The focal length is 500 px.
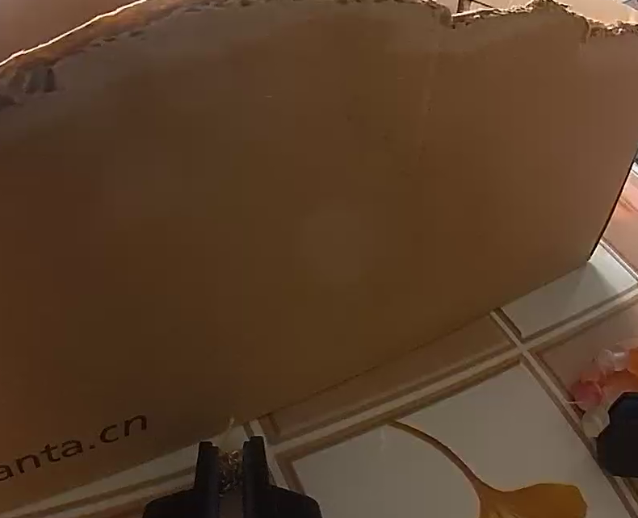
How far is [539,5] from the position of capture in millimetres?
92

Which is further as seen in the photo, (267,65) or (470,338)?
(470,338)

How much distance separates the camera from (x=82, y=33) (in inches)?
2.00

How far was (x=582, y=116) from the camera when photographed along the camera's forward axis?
0.124m

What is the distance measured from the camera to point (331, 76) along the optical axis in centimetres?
7.5

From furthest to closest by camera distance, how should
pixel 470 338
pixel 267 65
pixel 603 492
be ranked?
pixel 470 338 > pixel 603 492 > pixel 267 65

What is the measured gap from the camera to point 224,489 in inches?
4.47

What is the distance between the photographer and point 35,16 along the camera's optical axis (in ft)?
0.673

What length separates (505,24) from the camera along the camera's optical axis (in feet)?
0.287

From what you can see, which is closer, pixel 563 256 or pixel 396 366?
pixel 396 366

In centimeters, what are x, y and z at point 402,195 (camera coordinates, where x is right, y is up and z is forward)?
(1.8, 1.3, 10.3)

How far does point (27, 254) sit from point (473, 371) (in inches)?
5.35

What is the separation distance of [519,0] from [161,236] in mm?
204

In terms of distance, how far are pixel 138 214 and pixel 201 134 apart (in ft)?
0.051

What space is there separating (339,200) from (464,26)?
0.137ft

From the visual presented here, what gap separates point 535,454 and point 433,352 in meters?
0.048

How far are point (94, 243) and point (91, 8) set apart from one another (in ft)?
0.710

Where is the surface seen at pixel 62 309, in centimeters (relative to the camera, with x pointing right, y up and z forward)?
(-4.2, -0.8, 7.5)

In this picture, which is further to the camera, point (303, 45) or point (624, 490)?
point (624, 490)

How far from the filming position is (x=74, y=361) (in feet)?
0.274

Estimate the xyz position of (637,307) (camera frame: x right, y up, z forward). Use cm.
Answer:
(14.5, -1.5, 19.1)

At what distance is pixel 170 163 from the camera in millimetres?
69

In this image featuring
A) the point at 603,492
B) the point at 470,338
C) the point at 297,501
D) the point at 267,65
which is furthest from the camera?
the point at 470,338
